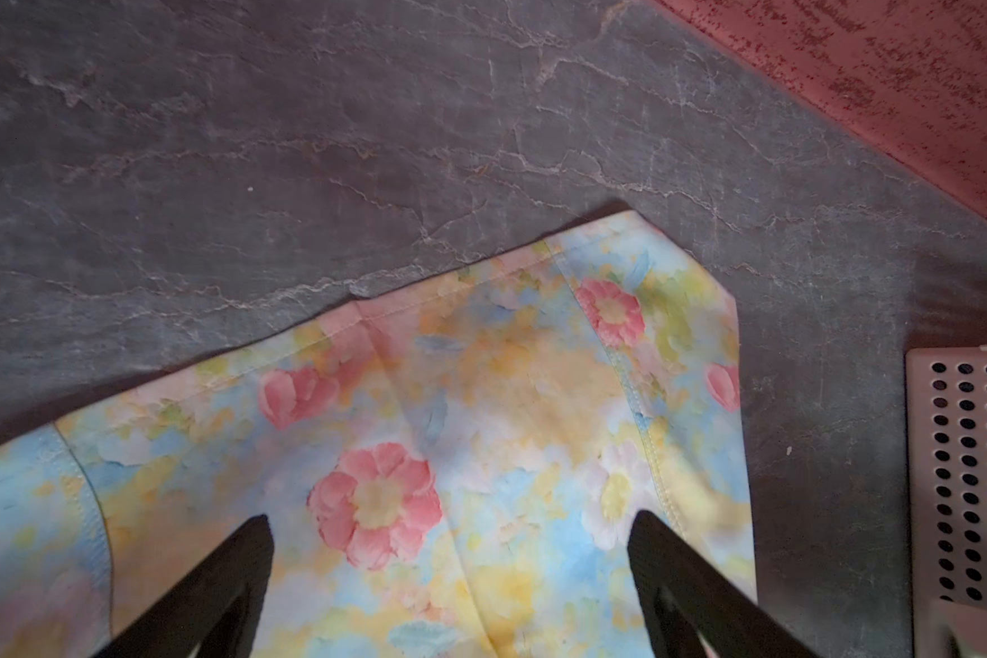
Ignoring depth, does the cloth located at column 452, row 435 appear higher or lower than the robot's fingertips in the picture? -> Higher
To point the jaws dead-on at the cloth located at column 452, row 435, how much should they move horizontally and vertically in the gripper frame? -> 0.1 cm to the right; 3.8 cm down
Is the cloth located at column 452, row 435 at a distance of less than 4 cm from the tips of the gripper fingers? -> No
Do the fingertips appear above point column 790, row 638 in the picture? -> Yes
